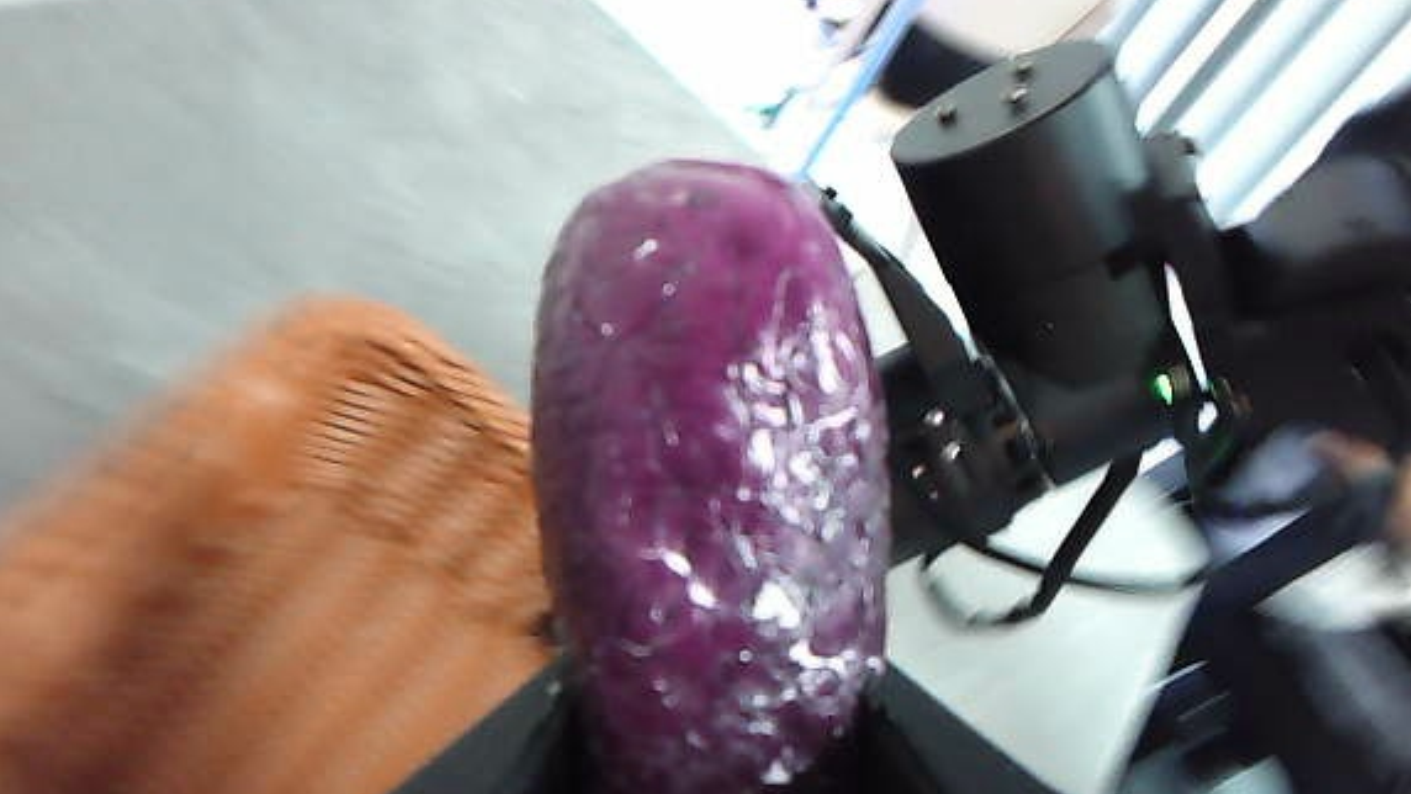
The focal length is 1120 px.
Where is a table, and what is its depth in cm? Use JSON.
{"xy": [230, 188], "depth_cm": 63.8}
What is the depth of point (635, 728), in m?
0.11
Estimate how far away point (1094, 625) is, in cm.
76.6
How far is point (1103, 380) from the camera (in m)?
0.33
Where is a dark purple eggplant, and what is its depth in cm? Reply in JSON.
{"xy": [716, 484], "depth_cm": 10.1}
